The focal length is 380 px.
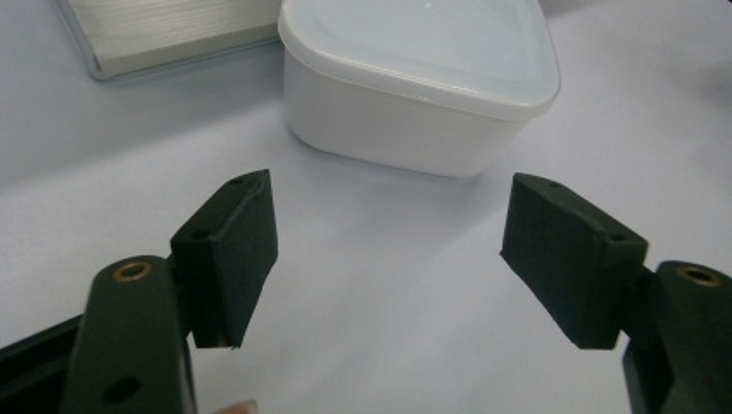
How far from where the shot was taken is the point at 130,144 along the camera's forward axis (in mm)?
167

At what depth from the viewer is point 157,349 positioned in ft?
0.18

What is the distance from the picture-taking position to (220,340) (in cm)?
7.8

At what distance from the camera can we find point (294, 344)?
139 mm

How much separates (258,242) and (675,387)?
8.2 cm

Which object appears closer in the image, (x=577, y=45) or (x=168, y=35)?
(x=168, y=35)

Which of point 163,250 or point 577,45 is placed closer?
point 163,250

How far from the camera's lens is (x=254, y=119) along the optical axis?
0.622 feet

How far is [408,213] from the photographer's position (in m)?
0.18

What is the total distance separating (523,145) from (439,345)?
137 mm

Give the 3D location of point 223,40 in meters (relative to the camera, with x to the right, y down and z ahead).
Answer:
(-0.076, -0.090, 0.202)

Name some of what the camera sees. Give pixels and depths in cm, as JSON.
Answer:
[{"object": "container", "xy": [418, 81], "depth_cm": 14.2}]

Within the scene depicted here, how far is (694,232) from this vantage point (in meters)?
0.22

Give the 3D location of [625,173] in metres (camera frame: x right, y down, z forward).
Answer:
(0.166, -0.021, 0.235)

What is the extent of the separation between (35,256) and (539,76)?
0.681 feet

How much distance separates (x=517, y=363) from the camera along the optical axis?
0.16m

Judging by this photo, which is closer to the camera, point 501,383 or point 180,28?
point 501,383

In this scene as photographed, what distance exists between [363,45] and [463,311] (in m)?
0.12
